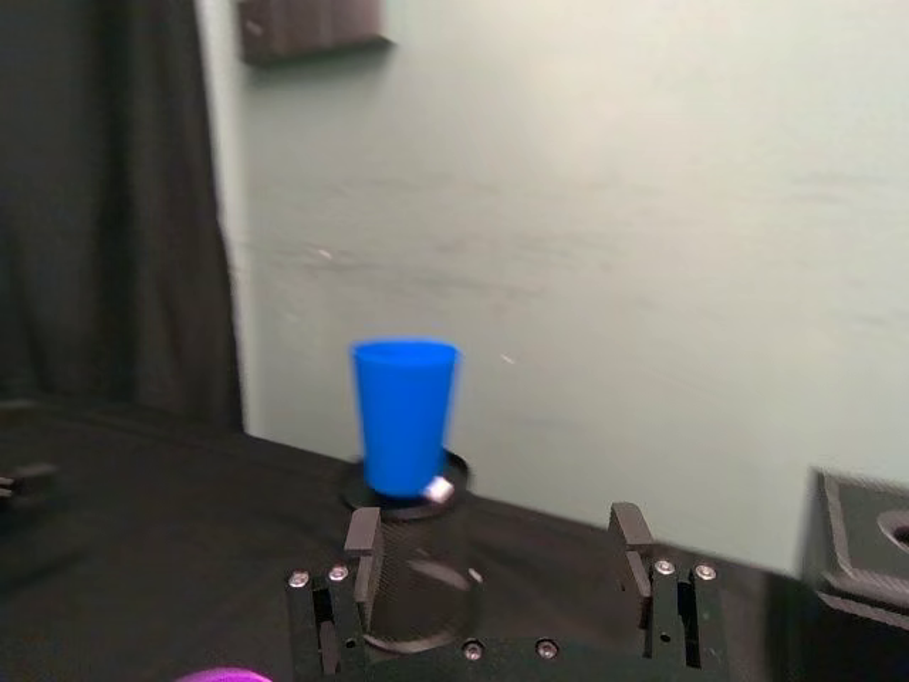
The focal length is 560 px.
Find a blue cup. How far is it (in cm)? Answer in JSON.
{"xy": [405, 412], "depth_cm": 29.3}
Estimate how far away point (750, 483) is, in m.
0.69
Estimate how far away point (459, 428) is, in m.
0.87
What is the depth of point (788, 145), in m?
0.60
